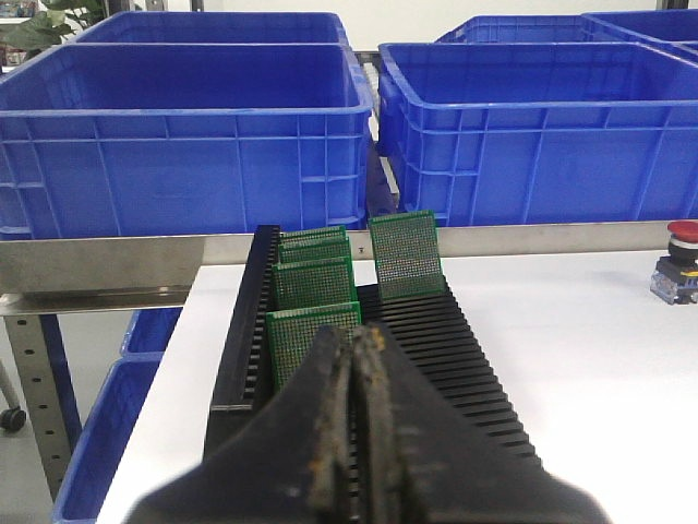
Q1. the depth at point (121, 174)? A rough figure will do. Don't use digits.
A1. Fifty-six centimetres

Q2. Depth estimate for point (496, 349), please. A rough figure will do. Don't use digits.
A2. Forty-six centimetres

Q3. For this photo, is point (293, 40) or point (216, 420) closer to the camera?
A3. Point (216, 420)

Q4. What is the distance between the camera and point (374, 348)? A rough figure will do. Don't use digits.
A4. Ten centimetres

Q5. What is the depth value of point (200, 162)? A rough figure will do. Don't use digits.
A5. Fifty-six centimetres

